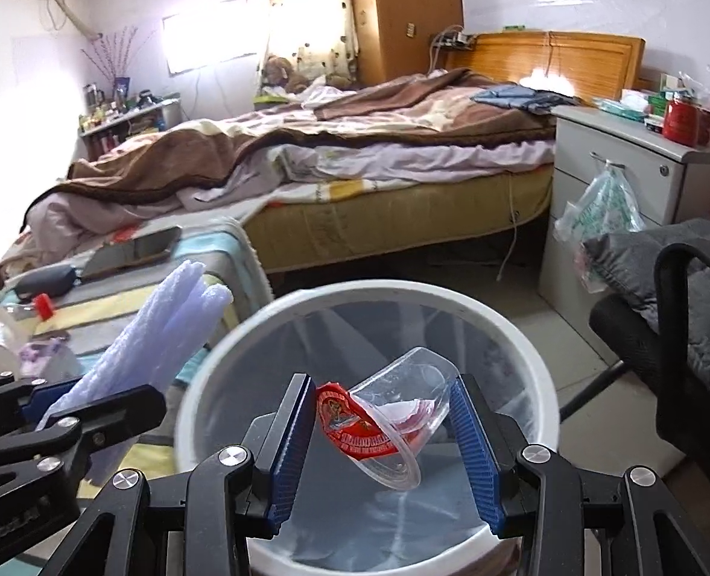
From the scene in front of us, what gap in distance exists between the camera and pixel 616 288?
40.4 cm

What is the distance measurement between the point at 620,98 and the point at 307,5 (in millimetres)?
2351

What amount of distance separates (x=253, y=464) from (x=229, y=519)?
1.8 centimetres

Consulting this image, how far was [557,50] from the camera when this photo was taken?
105.1 cm

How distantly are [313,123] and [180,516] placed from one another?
1.51 m

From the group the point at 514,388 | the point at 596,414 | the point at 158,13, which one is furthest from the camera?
the point at 158,13

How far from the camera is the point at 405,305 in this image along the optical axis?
12.09 inches

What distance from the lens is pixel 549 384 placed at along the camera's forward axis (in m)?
0.20

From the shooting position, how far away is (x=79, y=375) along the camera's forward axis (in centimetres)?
25.9

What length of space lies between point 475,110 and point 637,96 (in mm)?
503

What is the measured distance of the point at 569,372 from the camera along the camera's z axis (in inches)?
31.20

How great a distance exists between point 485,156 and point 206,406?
0.86 metres

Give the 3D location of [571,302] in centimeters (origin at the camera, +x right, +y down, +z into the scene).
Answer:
(58.7, 3.9, 89.0)

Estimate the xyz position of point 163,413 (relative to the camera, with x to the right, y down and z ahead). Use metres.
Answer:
(-0.079, 0.051, 0.131)

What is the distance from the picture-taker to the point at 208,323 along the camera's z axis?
158 millimetres

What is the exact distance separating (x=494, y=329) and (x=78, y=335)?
39.6cm

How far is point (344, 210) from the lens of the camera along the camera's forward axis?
0.84m

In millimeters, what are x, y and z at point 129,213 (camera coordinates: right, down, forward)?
(-595, -195, 835)

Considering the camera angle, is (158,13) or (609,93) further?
(158,13)

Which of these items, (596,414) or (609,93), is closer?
(596,414)

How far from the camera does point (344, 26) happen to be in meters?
2.28

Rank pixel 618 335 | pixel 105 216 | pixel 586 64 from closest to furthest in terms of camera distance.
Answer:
pixel 618 335 < pixel 105 216 < pixel 586 64

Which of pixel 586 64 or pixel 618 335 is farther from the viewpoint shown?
pixel 586 64
